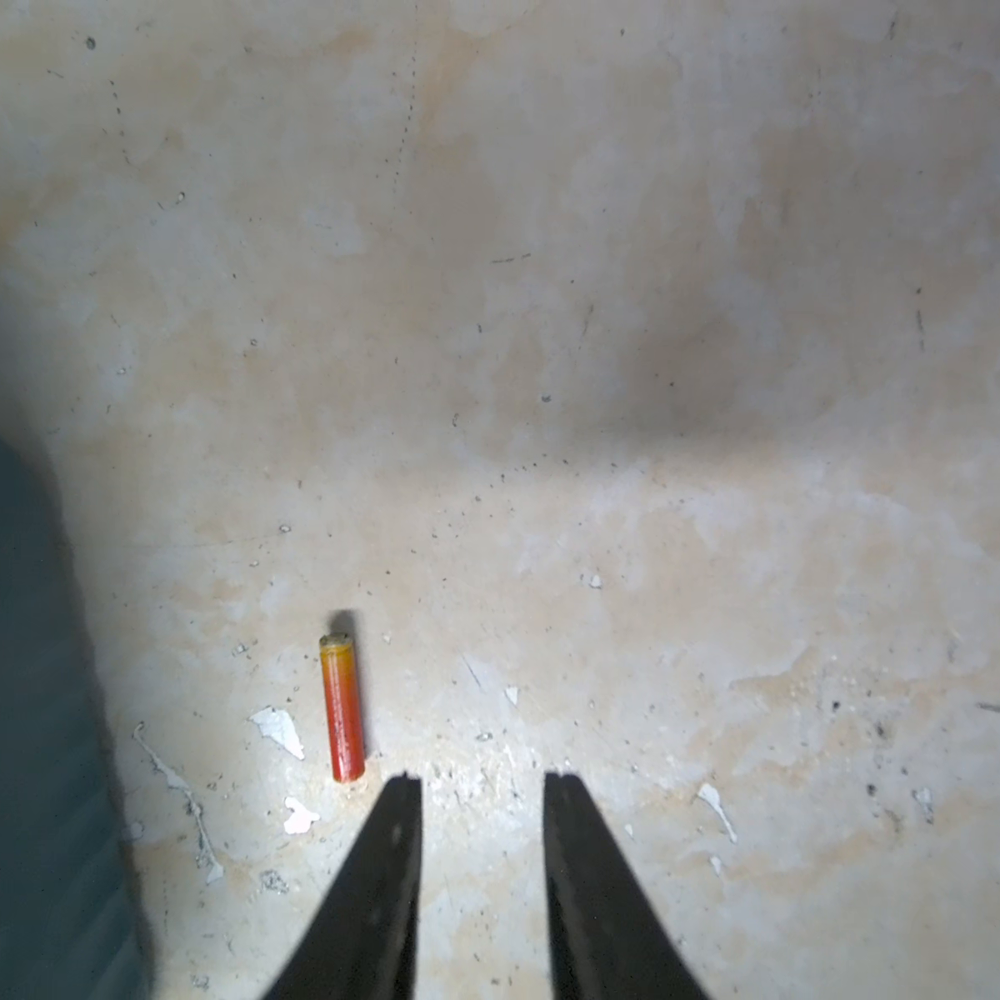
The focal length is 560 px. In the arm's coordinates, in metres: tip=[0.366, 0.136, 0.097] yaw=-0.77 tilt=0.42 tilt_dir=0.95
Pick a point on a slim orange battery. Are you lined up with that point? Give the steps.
Slim orange battery: pixel (337, 661)
Where the gripper would land: (475, 648)
Error right in the picture ≈ -0.042 m
Error up in the picture ≈ -0.002 m
Picture right, in the arm's axes = (cos(yaw), sin(yaw)) = (cos(-0.77), sin(-0.77)) = (0.718, -0.696)
Picture up, in the arm's axes = (-sin(yaw), cos(yaw)) = (0.696, 0.718)
Move = error right * picture right + error up * picture up = -0.042 * (0.718, -0.696) + (-0.002) * (0.696, 0.718) = (-0.032, 0.028) m
Target = tip + move = (0.366, 0.136) + (-0.032, 0.028) = (0.334, 0.164) m
Distance to move = sqrt((-0.032)^2 + 0.028^2) = 0.043 m
Lined up (within 0.02 m)? 0.043 >= 0.02, so no
